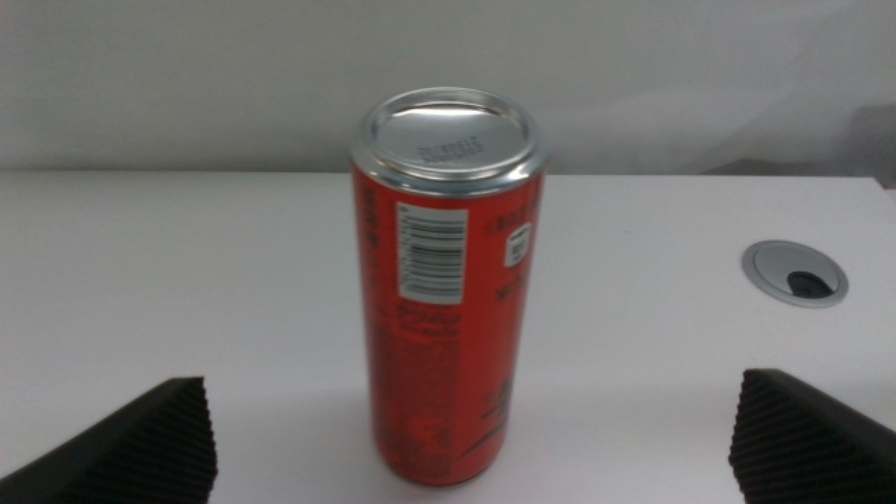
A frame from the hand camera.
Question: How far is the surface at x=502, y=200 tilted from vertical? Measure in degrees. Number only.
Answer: 5

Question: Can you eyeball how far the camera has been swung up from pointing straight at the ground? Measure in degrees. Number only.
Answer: 51

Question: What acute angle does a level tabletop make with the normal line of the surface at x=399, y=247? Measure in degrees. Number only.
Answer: 0

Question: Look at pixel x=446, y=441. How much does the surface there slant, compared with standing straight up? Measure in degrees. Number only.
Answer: 5

